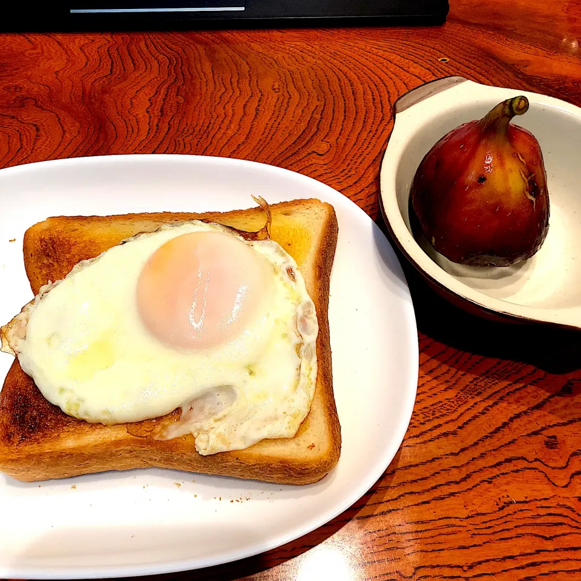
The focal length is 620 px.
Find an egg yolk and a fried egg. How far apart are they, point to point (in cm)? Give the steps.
Egg yolk: pixel (202, 290), depth ≈ 21.8 cm
Fried egg: pixel (179, 336), depth ≈ 21.4 cm
Difference across the image ≈ 1.8 cm
Depth difference = 21.8 - 21.4 = 0.4 cm
Straight-line distance = √(difference across the image² + depth difference²) = √(1.8² + 0.4²) = 1.8 cm
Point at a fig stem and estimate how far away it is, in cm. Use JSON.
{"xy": [504, 114], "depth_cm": 20.8}
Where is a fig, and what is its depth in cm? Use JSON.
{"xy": [484, 190], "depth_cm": 21.9}
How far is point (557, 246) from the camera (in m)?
0.262
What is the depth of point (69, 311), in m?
0.218
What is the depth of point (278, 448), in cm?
21.7
